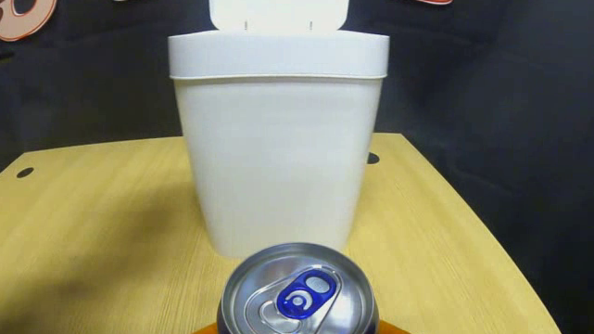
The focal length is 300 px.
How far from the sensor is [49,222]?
36.8 centimetres

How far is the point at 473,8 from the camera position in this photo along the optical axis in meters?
0.450

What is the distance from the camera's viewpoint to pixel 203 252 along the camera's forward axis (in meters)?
0.344

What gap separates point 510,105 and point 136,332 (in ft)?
2.596

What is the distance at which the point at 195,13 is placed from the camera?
0.450 m

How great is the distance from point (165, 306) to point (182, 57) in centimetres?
27.8

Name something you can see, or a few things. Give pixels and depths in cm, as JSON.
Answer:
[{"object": "pop can", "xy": [298, 308], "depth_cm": 9.9}, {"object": "wooden table", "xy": [69, 273], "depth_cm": 28.1}, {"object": "white bin", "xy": [277, 143], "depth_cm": 26.0}]

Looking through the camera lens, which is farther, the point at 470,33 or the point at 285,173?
the point at 470,33

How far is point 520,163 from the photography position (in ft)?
1.815

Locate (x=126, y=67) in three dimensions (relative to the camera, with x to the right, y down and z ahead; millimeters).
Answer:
(-344, -242, 507)

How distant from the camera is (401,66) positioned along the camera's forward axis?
562 millimetres

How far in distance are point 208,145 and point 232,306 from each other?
19.0cm

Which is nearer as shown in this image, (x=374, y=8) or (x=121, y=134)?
(x=374, y=8)

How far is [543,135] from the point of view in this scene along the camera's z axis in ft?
1.611

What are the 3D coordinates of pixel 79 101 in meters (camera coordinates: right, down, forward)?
(-0.502, -0.191, 0.543)

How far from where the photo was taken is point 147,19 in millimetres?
440

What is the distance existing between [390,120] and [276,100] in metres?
0.497

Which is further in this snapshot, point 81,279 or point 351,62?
point 81,279
